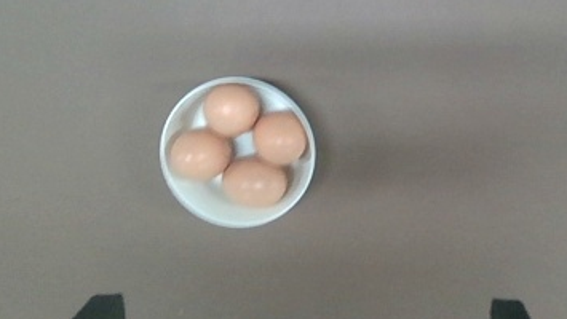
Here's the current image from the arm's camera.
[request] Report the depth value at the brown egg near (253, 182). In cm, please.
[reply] 48.0 cm
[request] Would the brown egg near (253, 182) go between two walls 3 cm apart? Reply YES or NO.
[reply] NO
